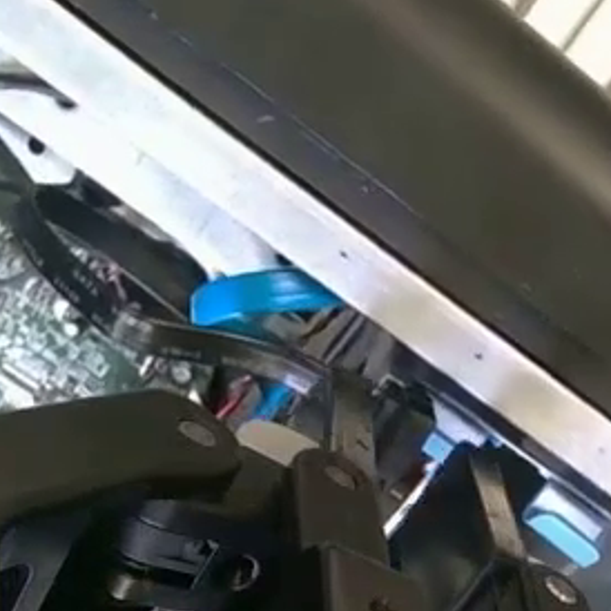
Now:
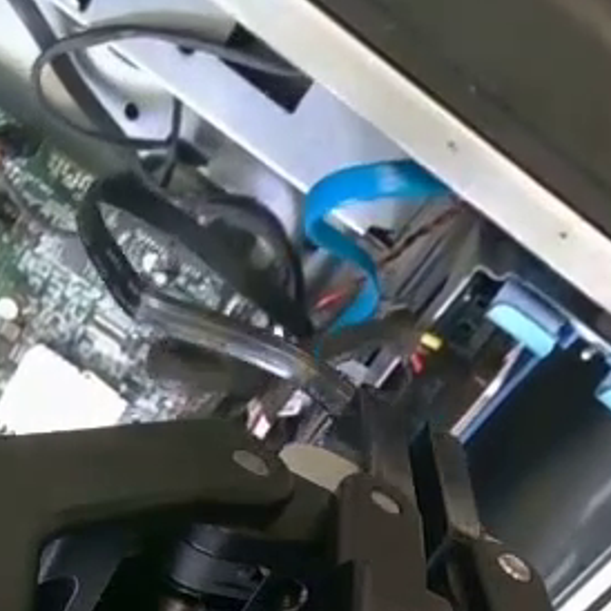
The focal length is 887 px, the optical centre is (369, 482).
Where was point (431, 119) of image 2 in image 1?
[319, 224]
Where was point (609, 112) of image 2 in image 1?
[529, 221]
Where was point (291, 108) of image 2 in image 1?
hidden
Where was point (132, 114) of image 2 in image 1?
[36, 149]
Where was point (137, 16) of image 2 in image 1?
[8, 66]
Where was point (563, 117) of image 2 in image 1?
[473, 225]
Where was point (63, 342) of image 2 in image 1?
out of view
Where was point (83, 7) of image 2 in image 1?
out of view
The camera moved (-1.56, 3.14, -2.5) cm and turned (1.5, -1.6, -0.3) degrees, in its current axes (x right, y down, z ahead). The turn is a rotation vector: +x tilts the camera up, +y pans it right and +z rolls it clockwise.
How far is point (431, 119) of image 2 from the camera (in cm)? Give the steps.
Same point in image 1: (319, 224)
Lens distortion: small
Corrected for the turn = (319, 224) rotated by (-1.5, 1.6, 0.3) degrees = (345, 249)
Disparity in y = 249 - 119 = 130 px
Pixels from centre = 249 - 482 = -233 px
Depth = (focal length * move down - pixels from centre * move ahead) / disparity = (887 * 3.14 - (-233) * (-2.5)) / 130 = (2785.18 - 582.5) / 130 = 2202.68 / 130 = 16.9 cm
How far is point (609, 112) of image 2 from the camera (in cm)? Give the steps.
Same point in image 1: (529, 221)
Lens distortion: small
Corrected for the turn = (529, 221) rotated by (-1.5, 1.6, 0.3) degrees = (555, 246)
Disparity in y = 246 - 112 = 134 px
Pixels from centre = 246 - 482 = -236 px
Depth = (focal length * move down - pixels from centre * move ahead) / disparity = (887 * 3.14 - (-236) * (-2.5)) / 134 = (2785.18 - 590) / 134 = 2195.18 / 134 = 16.4 cm
